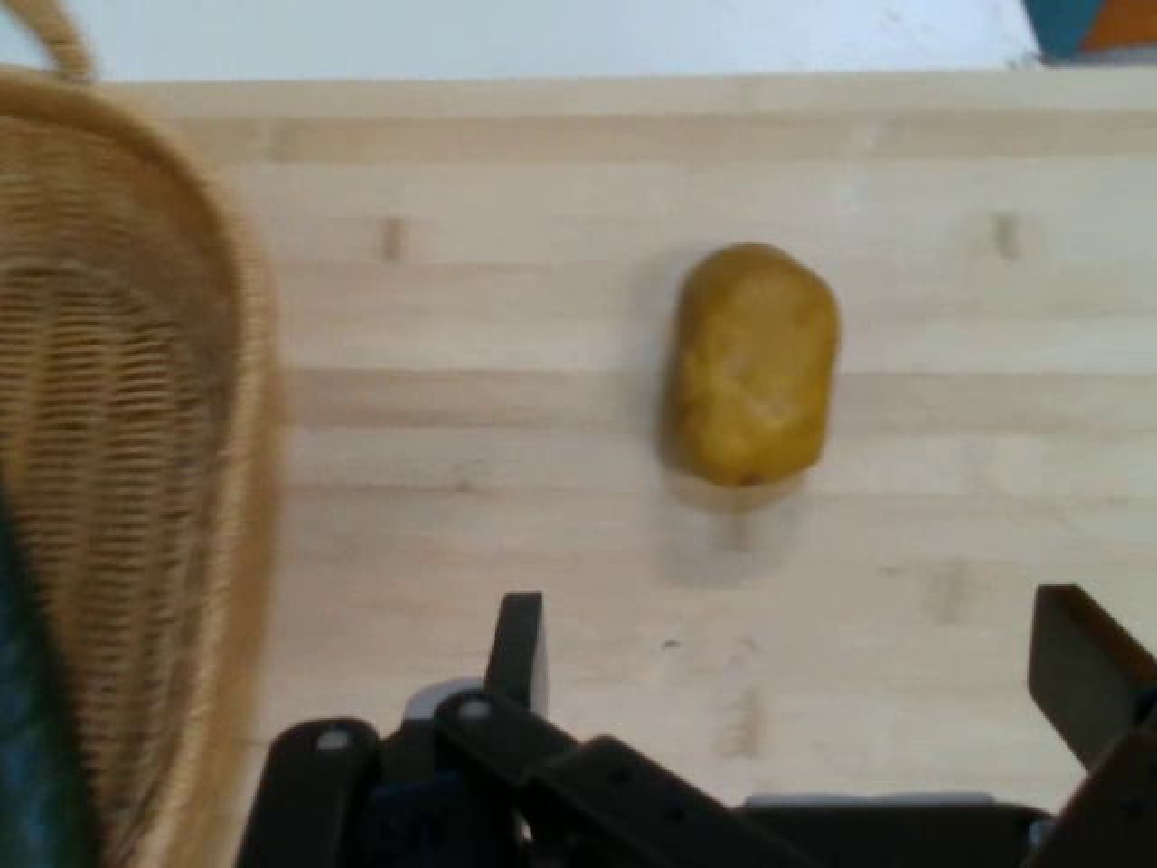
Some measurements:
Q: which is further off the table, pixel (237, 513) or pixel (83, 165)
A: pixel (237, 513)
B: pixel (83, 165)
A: A
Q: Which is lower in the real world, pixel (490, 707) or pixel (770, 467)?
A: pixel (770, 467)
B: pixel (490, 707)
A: A
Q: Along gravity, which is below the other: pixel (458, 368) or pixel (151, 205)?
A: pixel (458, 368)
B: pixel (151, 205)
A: A
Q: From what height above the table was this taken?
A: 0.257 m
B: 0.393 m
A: B
